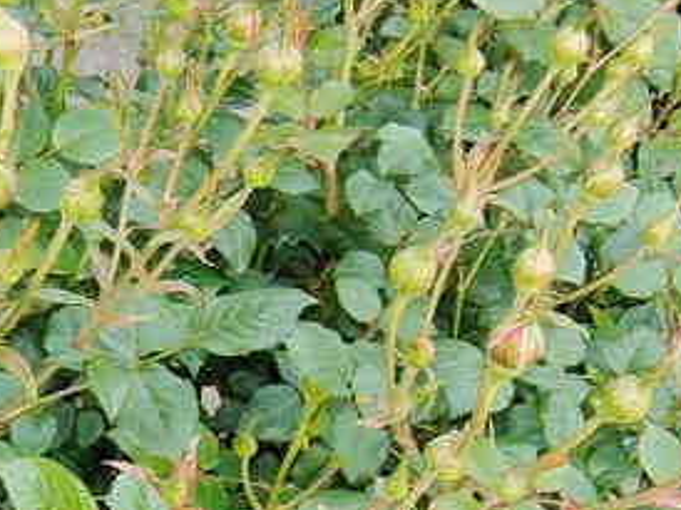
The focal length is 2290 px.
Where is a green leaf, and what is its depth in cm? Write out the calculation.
Position in the image: (247, 322)
Endpoints: (187, 337), (306, 304)
Span in pixels = √((306 − 187)² + (337 − 304)²) = 123 px
Physical span ≈ 5.5 cm
Depth = focal length × physical span / span in pixels = 2290 × 5.5 / 123 = 102.4 cm
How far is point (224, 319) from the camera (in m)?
1.03
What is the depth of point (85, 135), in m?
1.05
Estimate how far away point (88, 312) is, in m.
1.02
